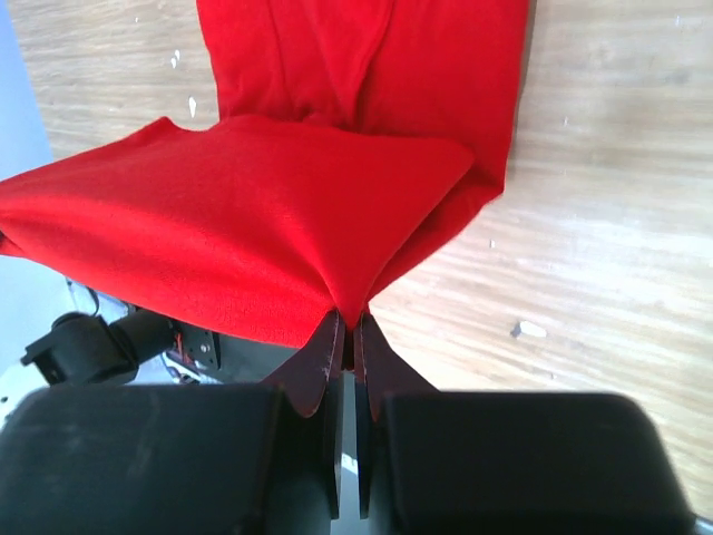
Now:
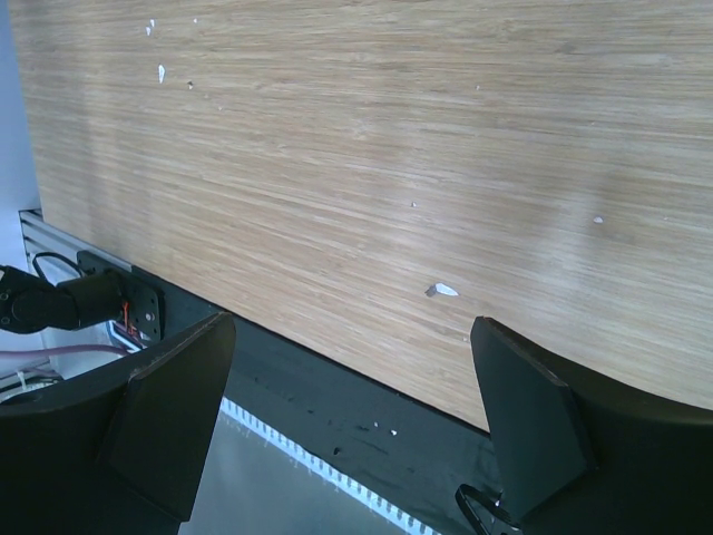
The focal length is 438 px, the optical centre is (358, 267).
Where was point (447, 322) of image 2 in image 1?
[534, 361]
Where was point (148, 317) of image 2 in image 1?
[203, 348]
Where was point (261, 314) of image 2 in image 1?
hidden
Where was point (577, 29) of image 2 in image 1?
[692, 56]
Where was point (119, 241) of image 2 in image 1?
hidden
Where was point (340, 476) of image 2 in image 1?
hidden
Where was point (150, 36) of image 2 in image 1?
[177, 68]
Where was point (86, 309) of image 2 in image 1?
[142, 346]
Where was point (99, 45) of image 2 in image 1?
[120, 78]
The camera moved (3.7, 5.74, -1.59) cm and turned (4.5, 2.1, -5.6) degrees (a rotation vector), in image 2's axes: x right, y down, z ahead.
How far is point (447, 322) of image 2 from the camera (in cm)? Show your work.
In image 1: (534, 361)
Lens distortion: small
Corrected for the turn = (534, 361) rotated by (-4.5, -2.1, 5.6) degrees = (507, 412)
Shift in y = 412 - 322 = 90 px
Pixels from centre = 412 - 267 = 145 px
Depth = (focal length · move down - pixels from centre · move ahead) / shift = (438 · 5.74 - 145 · (-1.59)) / 90 = (2514.12 - (-230.55)) / 90 = 2744.67 / 90 = 30.5 cm
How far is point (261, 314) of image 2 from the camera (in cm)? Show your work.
In image 1: hidden, so can't triangulate
Depth ≈ 42.1 cm
